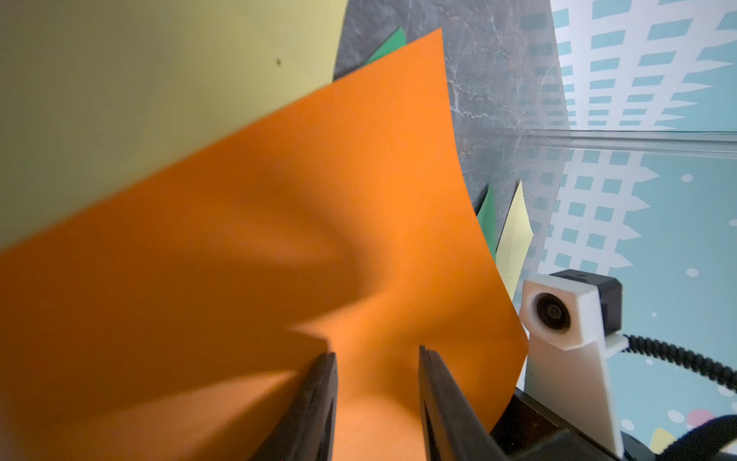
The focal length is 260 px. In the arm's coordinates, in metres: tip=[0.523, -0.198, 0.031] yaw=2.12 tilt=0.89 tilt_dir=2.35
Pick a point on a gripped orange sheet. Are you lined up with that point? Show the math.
Gripped orange sheet: pixel (303, 242)
Spot straight below the gripper: (347, 352)
Offset right in the picture ~ -0.016 m
Offset up in the picture ~ 0.049 m
Picture right, in the arm's axes = (cos(yaw), sin(yaw)) = (cos(2.12), sin(2.12)) = (-0.522, 0.853)
Picture up, in the arm's axes = (-sin(yaw), cos(yaw)) = (-0.853, -0.522)
Move = offset right * picture right + offset up * picture up = -0.016 * (-0.522, 0.853) + 0.049 * (-0.853, -0.522) = (-0.033, -0.039) m
Target = tip + move = (0.523, -0.198) + (-0.033, -0.039) = (0.490, -0.237) m
Distance to move = sqrt((-0.033)**2 + (-0.039)**2) = 0.051 m
Lined up (within 0.02 m)? 0.051 >= 0.02, so no
